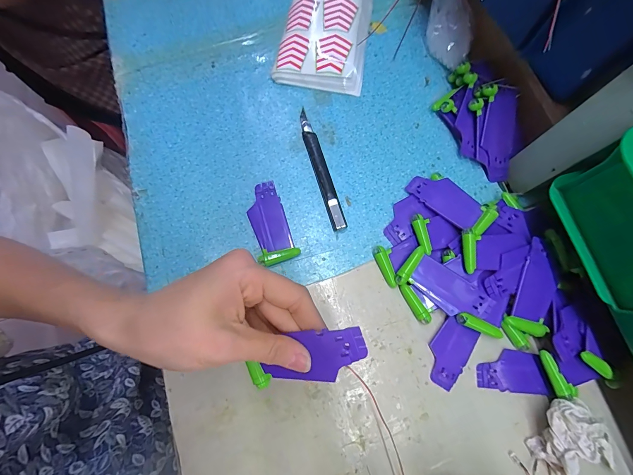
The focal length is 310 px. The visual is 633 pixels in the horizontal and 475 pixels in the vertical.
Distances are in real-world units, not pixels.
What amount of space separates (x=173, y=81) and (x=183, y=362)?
34.5cm

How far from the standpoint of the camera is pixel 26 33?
44.4cm

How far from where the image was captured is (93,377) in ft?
1.064

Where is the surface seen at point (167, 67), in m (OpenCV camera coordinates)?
(-0.183, -0.209, 0.379)

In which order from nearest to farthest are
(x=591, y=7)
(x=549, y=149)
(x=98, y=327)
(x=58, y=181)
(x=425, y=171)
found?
(x=98, y=327), (x=591, y=7), (x=549, y=149), (x=425, y=171), (x=58, y=181)

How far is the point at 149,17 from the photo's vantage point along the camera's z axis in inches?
15.64

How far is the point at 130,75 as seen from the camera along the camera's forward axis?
1.230 feet

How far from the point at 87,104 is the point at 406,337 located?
62.9 cm

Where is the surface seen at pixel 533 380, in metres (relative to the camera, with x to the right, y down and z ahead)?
(0.206, 0.137, 0.294)

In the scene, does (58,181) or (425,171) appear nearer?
(425,171)

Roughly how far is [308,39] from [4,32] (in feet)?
1.453

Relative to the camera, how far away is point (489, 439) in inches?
11.33

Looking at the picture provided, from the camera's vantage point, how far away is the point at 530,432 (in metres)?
0.286

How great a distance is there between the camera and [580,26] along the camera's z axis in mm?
253

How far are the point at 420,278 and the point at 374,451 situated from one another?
0.166m

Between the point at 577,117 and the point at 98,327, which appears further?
the point at 577,117

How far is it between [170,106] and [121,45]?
0.106 meters

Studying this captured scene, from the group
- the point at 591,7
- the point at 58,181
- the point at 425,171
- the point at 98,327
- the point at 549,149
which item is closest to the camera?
the point at 98,327

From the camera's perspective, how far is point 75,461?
23.8cm

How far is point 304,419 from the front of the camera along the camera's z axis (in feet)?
0.946

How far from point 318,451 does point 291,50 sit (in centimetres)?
42.8

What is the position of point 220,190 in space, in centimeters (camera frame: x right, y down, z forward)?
(-10.7, -5.2, 34.4)

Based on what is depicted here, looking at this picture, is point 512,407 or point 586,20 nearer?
point 586,20
